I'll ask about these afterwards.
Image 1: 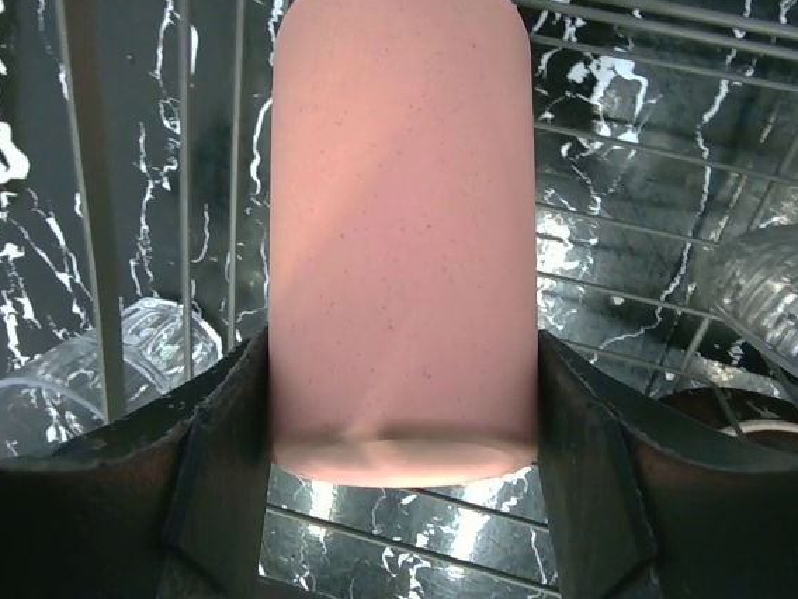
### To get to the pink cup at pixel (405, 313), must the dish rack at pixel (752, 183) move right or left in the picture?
left

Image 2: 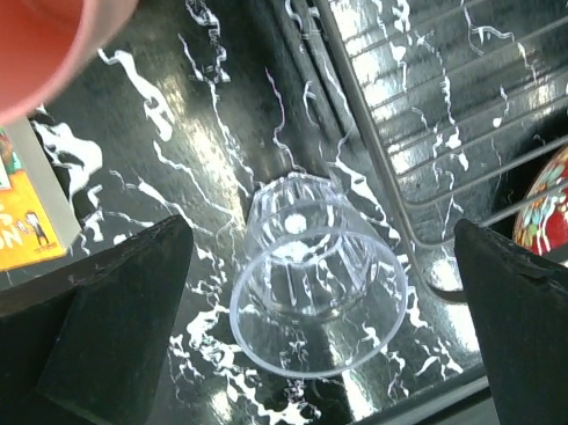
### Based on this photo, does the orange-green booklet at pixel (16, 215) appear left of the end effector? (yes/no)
yes

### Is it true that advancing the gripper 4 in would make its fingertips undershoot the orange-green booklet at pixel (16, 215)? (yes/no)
no

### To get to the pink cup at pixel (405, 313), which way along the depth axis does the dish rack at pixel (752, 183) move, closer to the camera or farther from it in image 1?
closer

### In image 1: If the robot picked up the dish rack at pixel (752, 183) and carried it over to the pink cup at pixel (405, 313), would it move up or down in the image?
down

